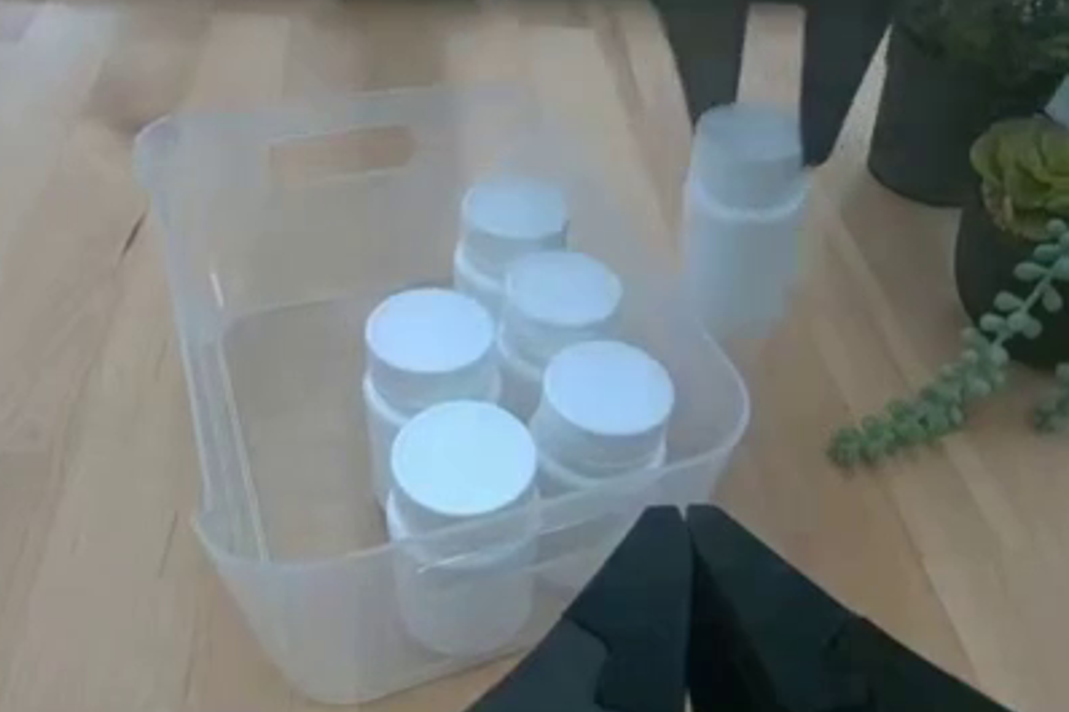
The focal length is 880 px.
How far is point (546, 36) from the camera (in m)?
0.564
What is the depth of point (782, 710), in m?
0.066
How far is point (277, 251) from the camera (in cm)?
34.6
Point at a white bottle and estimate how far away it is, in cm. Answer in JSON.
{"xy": [463, 458], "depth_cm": 21.3}
